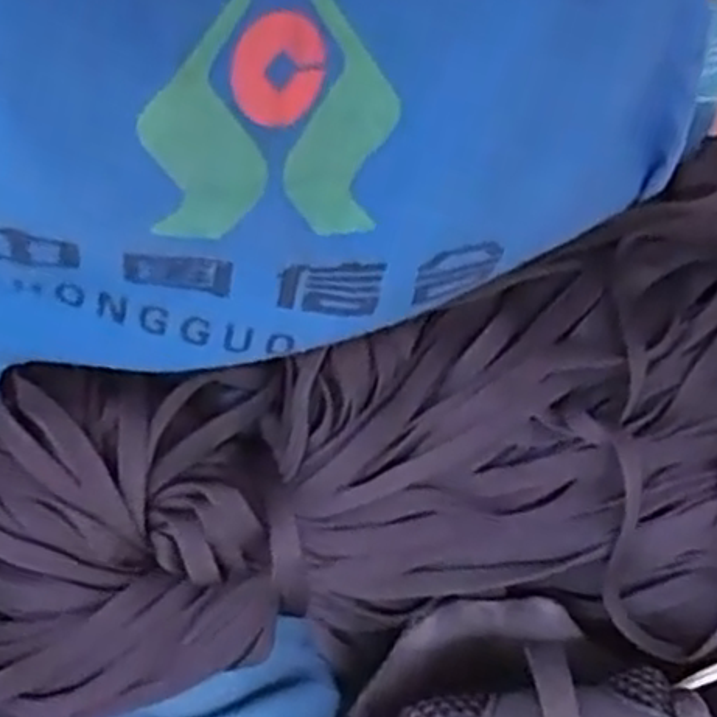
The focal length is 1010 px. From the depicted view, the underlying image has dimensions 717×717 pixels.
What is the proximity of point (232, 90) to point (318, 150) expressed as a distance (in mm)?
29

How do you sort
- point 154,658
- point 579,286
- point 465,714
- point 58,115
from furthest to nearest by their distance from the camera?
point 579,286, point 154,658, point 465,714, point 58,115

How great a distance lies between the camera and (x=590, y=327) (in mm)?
321

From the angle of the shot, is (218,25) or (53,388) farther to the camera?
(53,388)

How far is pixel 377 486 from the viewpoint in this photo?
303 mm

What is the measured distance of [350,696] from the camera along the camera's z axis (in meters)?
0.333

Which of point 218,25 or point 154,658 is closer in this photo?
point 218,25

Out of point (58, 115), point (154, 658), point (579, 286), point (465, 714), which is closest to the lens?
point (58, 115)

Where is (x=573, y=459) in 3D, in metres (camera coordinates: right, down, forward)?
(0.066, 0.031, 0.308)

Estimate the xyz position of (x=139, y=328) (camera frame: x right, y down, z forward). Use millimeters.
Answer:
(-63, -8, 293)

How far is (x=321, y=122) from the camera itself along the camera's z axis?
0.255 meters

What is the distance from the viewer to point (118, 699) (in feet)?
0.944

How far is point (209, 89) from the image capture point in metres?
0.235

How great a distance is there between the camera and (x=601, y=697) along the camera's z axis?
26.8 centimetres

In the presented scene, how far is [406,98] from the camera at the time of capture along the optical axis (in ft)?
0.862

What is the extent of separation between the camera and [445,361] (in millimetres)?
314

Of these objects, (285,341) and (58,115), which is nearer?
(58,115)

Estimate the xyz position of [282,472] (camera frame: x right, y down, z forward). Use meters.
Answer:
(-0.024, 0.036, 0.313)

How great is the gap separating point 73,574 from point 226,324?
3.35 inches

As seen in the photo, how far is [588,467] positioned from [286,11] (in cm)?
15.8

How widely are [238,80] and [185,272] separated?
2.36 inches

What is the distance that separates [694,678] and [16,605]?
20.4cm

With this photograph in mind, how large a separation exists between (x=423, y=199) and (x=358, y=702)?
0.525 ft
